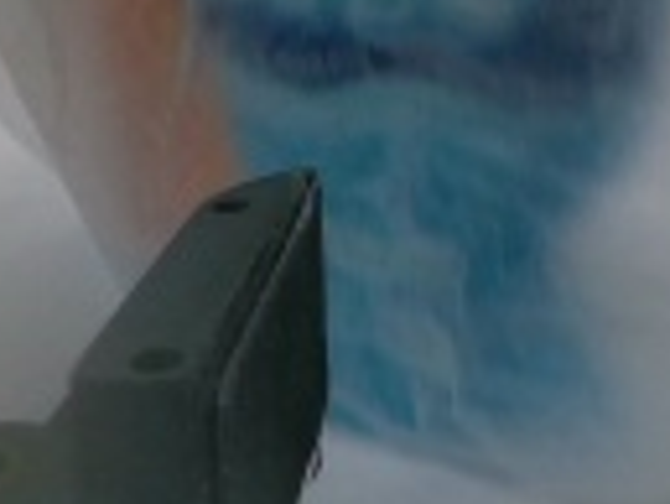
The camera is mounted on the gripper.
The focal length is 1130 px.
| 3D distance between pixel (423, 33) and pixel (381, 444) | 9.3 cm. |
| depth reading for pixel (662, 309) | 20.2 cm. |
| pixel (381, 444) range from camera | 23.5 cm. |
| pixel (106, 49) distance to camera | 21.6 cm. |
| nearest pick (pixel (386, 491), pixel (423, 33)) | Pixel (423, 33). |
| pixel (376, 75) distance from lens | 18.6 cm. |
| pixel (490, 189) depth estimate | 19.2 cm. |
